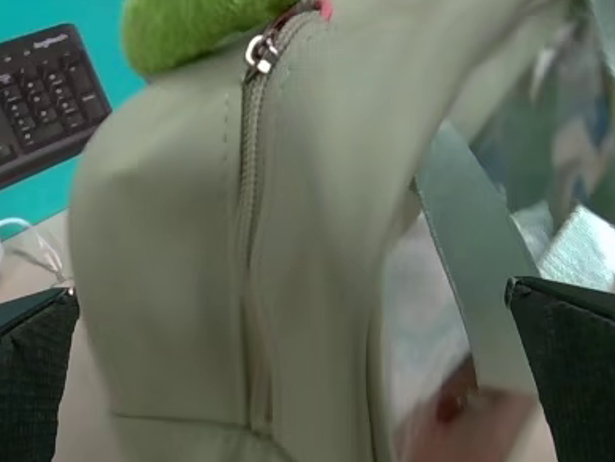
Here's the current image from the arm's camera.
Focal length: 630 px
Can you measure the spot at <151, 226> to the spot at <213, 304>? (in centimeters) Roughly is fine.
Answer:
2 centimeters or so.
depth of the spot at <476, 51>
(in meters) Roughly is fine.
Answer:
Looks like 0.15 meters.
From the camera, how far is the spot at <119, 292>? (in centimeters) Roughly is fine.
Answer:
Close to 14 centimeters.
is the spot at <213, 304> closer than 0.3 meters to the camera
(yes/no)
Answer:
yes
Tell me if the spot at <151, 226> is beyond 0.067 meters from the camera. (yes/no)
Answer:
yes
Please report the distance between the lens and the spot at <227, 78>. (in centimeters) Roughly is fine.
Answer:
Estimated at 14 centimeters.
